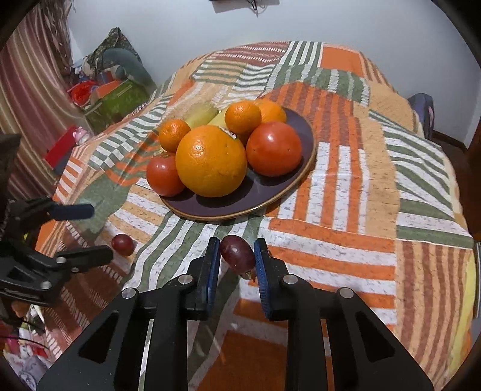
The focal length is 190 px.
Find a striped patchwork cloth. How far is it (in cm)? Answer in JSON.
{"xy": [375, 222], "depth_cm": 12.5}
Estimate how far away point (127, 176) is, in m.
0.265
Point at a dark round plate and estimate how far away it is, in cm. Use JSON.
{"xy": [258, 190], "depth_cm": 16.4}
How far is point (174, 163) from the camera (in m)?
0.171
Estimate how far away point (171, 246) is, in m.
0.154
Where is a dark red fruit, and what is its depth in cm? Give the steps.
Pixel: (236, 250)
Edges: (225, 236), (249, 270)
Size in pixels = sqrt((249 - 225)^2 + (270 - 236)^2) = 42 px
Real size ≈ 2.6 cm
Distance from the camera = focal length * real size / size in pixels = 190 * 2.6 / 42 = 11.8 cm
